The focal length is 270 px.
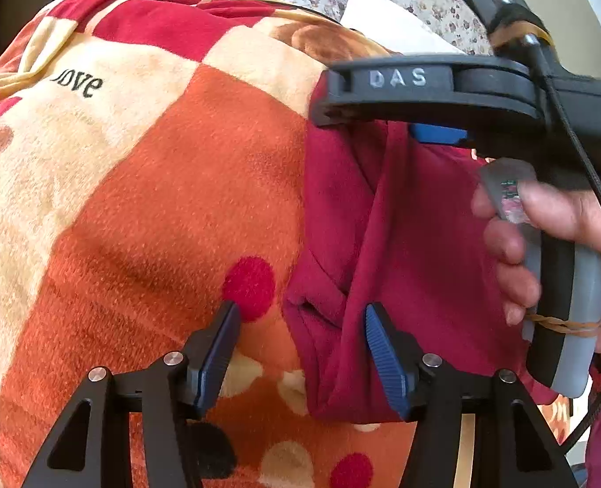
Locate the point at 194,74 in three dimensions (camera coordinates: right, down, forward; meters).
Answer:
(-0.070, -0.113, 0.145)

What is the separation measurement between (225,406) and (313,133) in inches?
6.00

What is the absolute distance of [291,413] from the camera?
11.0 centimetres

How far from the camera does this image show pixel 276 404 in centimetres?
10.9

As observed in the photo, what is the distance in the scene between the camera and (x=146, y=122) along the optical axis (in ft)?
0.414

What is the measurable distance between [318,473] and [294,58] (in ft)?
0.870

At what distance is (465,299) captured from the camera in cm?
14.8

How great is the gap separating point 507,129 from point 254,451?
0.162 m

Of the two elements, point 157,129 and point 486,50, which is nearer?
point 157,129

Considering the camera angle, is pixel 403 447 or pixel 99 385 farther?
pixel 403 447

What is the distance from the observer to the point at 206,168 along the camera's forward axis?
13.7cm

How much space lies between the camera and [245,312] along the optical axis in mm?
124

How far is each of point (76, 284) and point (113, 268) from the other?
0.019 metres

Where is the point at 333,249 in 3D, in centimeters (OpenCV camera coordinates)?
(1.6, 0.3, 13.6)

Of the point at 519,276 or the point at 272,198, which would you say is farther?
the point at 272,198

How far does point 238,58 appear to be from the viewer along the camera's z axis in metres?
0.153

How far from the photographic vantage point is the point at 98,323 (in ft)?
0.277
